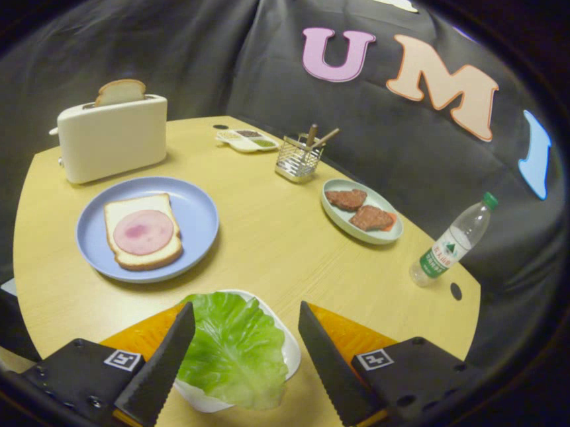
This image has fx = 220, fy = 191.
A string stretched from point (x=322, y=274) to point (x=145, y=301) would measure 25.0 cm.
Point (x=138, y=116) and point (x=176, y=338) sit about 39.9 cm from each other.
The camera sees point (x=176, y=338) at a depth of 8.7 cm.
The distance between the lens and point (x=322, y=274) is 31.6 cm.
Between point (x=306, y=65) and point (x=145, y=301), the one closer to the camera is point (x=145, y=301).
A straight line from point (x=306, y=65) to point (x=418, y=296) would be 87.4 cm long.
